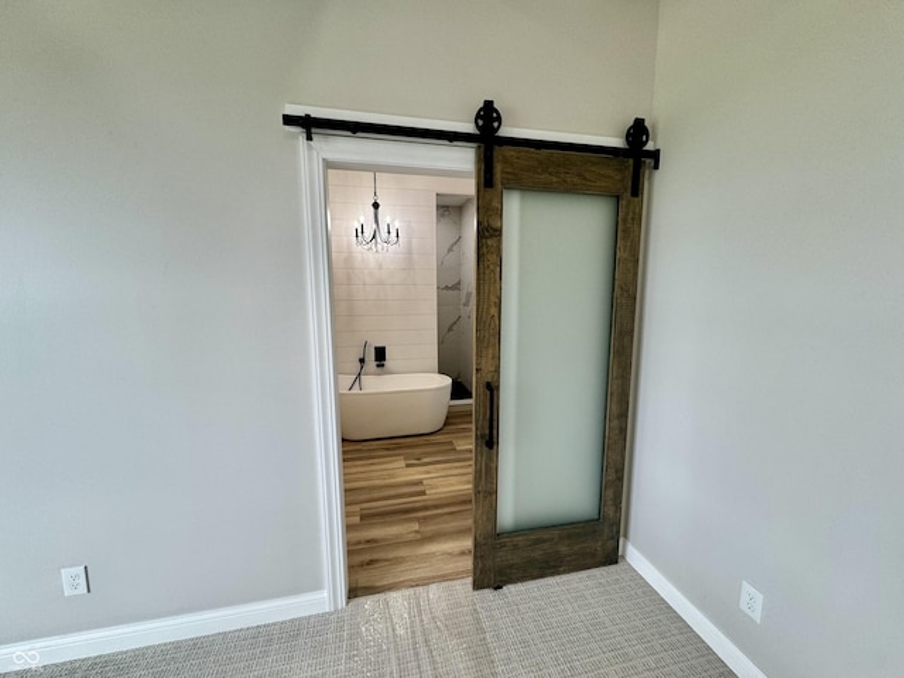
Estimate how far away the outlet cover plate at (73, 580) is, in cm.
158.4
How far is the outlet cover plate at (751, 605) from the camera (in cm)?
150.4
